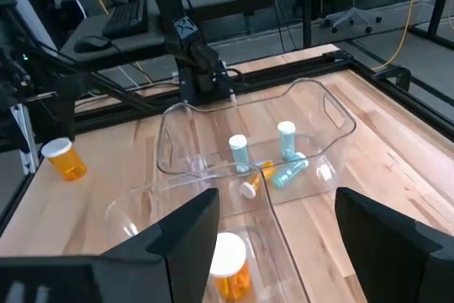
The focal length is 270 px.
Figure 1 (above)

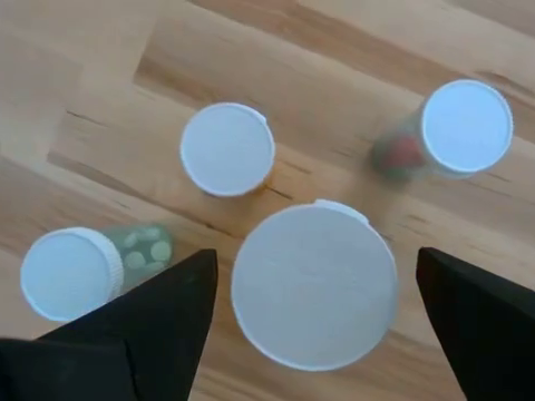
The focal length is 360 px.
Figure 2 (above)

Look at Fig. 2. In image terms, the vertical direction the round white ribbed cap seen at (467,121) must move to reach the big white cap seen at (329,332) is down.
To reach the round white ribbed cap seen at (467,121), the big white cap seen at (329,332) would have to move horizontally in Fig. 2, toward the right.
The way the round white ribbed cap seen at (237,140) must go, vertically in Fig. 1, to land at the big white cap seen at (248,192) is down.
